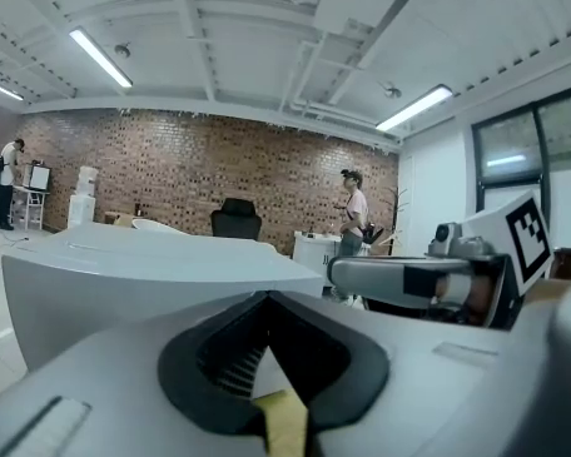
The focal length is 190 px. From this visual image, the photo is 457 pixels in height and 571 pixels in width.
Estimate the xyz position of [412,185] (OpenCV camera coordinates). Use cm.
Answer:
(216.1, -66.8, 283.1)

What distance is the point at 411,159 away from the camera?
2.836 metres

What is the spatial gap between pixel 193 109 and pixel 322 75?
201.0 centimetres

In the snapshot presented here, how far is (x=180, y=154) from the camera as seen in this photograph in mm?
2472

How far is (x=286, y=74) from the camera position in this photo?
204.7cm

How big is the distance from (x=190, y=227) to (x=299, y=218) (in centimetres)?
166.0

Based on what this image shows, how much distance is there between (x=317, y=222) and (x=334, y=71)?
215.9cm

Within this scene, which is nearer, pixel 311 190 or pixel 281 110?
pixel 281 110

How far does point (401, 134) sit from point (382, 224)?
5.344 feet

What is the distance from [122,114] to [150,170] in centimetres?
124.4

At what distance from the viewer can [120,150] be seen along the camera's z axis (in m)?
2.245

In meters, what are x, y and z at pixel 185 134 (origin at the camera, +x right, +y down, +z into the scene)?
(-1.536, -1.428, 2.453)

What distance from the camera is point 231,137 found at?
2593 mm

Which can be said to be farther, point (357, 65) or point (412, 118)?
point (412, 118)

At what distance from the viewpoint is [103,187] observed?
7.353 ft

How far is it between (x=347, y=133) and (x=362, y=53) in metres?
1.444

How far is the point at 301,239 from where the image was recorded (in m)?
2.630

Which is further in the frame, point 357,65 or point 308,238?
point 308,238

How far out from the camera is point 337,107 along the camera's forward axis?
2.600 meters

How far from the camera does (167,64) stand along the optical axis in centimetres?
174.6

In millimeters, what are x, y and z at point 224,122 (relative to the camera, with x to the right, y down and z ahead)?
(-940, -1647, 2552)
